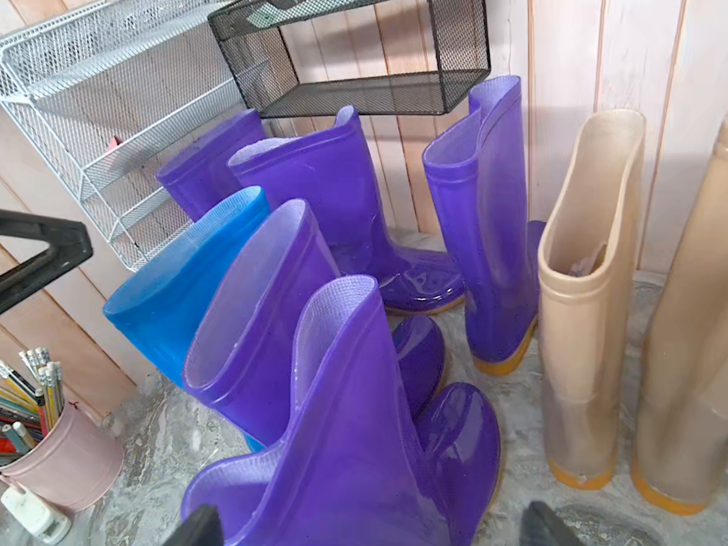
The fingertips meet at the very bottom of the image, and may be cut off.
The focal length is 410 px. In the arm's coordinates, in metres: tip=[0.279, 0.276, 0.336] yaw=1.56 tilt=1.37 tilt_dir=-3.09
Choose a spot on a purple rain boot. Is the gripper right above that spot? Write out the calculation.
Purple rain boot: pixel (354, 508)
Where the gripper would land: below the image
Gap right in the image ≈ -0.046 m
Gap up in the image ≈ 0.060 m
Image right, in the arm's axes = (cos(yaw), sin(yaw)) = (cos(1.56), sin(1.56)) = (0.011, 1.000)
Image up, in the arm's axes = (-sin(yaw), cos(yaw)) = (-1.000, 0.011)
Move = gap right · image right + gap up · image up = -0.046 · (0.011, 1.000) + 0.060 · (-1.000, 0.011) = (-0.061, -0.045) m
Goal = tip + move = (0.279, 0.276) + (-0.061, -0.045) = (0.218, 0.231) m
Length of the move = √((-0.061)² + (-0.045)²) = 0.076 m
Lined up (within 0.02 m)? 0.076 ≥ 0.02, so no
